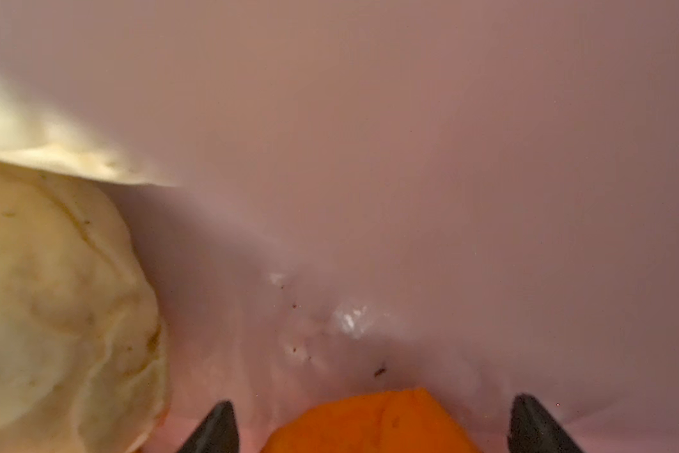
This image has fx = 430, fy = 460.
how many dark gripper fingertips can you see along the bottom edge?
there are two dark fingertips at the bottom edge.
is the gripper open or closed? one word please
open
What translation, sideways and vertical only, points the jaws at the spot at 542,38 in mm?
The offset is 42 mm right and 68 mm up.
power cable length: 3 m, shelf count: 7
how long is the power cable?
the power cable is 3 m long.
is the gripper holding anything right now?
it doesn't look like it's clearly gripping anything, though an orange thing sits between its fingertips.
